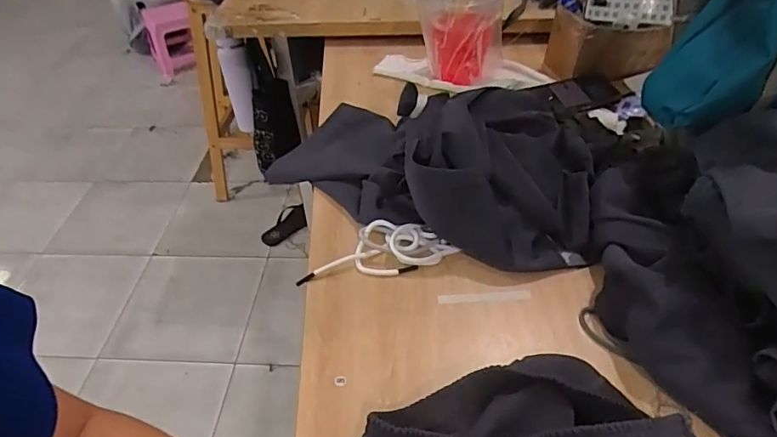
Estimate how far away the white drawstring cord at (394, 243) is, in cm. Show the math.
Edge pixels: (296, 285), (459, 249)
True size ≈ 19.1 cm
Size in pixels = √((459 − 296)² + (285 − 249)²) = 167 px
Focal length ≈ 500 px
Distance from the camera = focal length × true size / size in pixels = 500 × 19.1 / 167 = 57.2 cm
